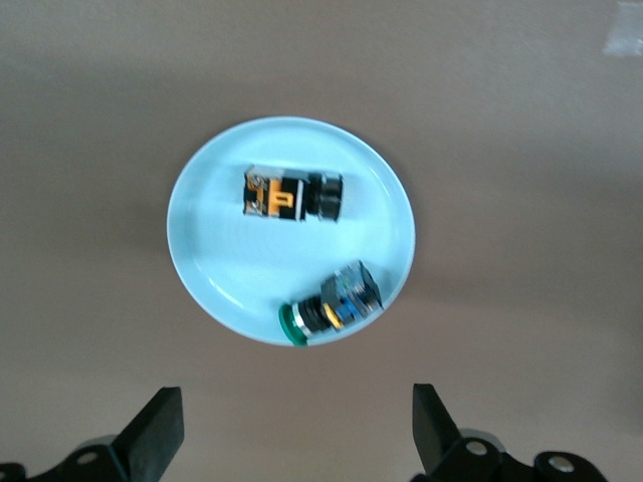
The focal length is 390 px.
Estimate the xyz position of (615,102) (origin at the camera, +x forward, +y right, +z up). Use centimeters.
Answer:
(26.7, 20.1, 9.8)

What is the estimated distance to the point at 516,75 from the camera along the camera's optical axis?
0.26 meters

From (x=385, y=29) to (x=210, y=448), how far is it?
1.371ft

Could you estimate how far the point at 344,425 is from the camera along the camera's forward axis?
39.1 centimetres

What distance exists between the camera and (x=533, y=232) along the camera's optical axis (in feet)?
1.00

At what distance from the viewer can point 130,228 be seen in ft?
1.01

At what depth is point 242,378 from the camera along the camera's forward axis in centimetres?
36.8

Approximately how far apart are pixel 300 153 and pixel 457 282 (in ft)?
0.55

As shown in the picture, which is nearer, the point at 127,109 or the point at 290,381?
the point at 127,109

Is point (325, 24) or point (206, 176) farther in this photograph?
point (206, 176)

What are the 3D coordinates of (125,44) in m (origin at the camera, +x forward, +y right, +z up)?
(0.254, -0.132, 0.133)

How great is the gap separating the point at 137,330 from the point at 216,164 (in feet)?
0.57

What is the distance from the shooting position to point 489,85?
0.864ft

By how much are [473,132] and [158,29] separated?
0.735ft

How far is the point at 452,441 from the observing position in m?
0.11

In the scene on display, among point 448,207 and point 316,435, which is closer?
point 448,207

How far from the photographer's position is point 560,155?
0.28 meters

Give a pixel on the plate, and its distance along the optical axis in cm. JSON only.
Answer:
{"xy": [211, 241], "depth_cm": 30.8}
